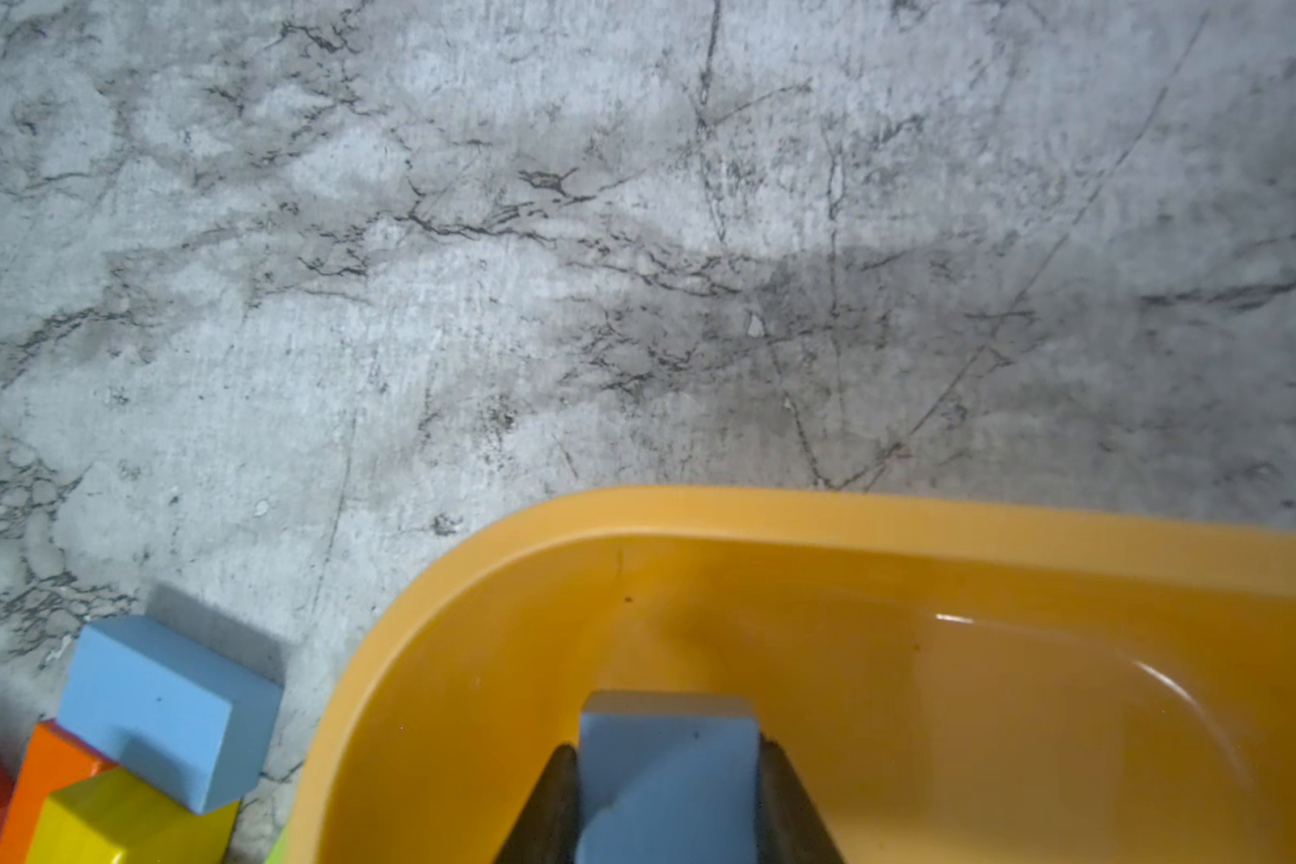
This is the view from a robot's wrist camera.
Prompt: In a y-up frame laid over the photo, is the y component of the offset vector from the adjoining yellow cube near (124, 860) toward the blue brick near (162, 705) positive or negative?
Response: Positive

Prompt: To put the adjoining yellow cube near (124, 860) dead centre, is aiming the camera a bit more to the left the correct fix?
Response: Yes

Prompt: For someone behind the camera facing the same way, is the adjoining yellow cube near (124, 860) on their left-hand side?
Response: Yes

